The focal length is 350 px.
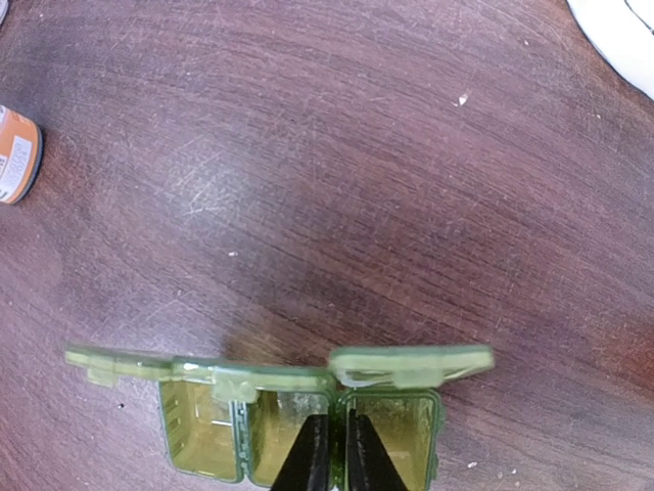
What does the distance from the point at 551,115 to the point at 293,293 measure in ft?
0.44

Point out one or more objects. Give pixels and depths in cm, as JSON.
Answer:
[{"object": "green pill box", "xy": [281, 435], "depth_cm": 9.6}]

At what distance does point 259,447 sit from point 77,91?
0.661 feet

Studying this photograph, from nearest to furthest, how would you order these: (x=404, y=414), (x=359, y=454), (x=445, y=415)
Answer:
1. (x=359, y=454)
2. (x=404, y=414)
3. (x=445, y=415)

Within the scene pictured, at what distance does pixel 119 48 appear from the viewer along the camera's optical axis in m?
0.15

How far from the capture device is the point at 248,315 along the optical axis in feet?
0.42

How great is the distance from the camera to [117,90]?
145 mm

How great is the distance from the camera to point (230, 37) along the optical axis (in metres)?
0.14

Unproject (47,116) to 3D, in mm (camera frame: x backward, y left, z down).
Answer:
(-149, 170, -76)

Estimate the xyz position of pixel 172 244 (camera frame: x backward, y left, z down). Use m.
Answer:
(-0.133, 0.066, 0.001)

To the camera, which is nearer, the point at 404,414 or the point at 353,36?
the point at 404,414

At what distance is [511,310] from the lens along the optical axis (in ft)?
0.39

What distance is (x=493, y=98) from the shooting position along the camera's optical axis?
12.9 centimetres

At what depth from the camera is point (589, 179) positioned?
12.2cm

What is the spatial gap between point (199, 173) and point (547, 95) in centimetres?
15.8

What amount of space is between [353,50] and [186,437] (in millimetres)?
164

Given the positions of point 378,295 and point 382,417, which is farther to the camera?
point 378,295

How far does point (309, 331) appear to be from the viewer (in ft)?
0.41
